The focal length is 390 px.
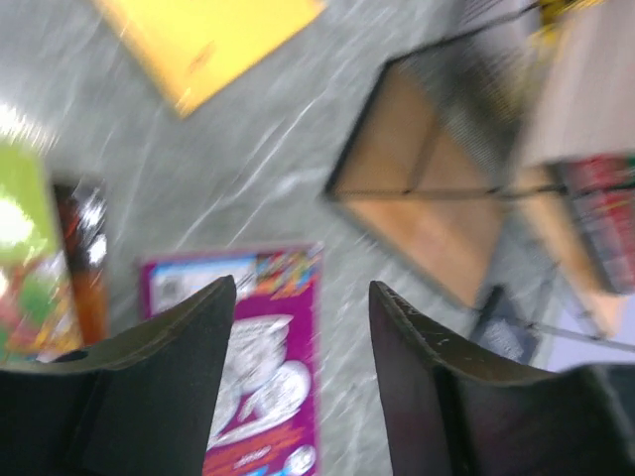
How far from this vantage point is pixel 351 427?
1.324 ft

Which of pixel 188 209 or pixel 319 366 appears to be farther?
pixel 319 366

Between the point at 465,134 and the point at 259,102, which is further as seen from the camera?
the point at 465,134

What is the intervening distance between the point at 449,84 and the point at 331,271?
0.26 metres

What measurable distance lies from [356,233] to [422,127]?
135mm

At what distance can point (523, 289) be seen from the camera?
644mm

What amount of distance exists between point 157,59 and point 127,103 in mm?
32

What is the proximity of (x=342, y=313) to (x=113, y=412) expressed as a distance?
0.32m

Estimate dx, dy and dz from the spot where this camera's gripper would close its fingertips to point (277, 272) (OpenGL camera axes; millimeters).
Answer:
(-23, -6, -138)

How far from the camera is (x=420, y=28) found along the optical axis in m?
0.41

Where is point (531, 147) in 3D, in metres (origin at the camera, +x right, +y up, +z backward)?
(0.130, 0.056, -0.233)

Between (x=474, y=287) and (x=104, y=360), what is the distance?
0.50 metres

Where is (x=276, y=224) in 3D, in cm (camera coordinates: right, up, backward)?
(-3.2, 1.3, -31.7)

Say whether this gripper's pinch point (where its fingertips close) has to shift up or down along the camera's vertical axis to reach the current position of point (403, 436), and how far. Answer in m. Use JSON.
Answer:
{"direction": "down", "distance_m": 0.028}

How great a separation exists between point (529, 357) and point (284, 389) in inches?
19.05

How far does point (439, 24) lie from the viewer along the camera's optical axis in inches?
16.67

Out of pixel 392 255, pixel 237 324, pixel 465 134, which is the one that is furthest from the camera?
pixel 465 134

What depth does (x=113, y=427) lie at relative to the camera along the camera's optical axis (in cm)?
6.3

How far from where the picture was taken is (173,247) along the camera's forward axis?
265 mm

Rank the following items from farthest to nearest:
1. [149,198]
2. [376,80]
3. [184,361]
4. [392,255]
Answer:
[392,255] > [376,80] > [149,198] > [184,361]

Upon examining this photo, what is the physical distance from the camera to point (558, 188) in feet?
0.78

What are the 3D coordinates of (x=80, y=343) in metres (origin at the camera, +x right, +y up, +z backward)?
(-0.120, -0.053, -0.197)

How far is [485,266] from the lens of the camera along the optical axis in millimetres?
516

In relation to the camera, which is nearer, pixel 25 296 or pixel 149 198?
pixel 25 296

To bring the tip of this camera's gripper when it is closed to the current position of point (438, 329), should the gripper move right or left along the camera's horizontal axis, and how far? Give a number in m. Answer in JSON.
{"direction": "right", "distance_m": 0.036}

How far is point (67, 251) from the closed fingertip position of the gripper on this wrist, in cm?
14.1

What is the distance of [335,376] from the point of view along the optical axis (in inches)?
14.97
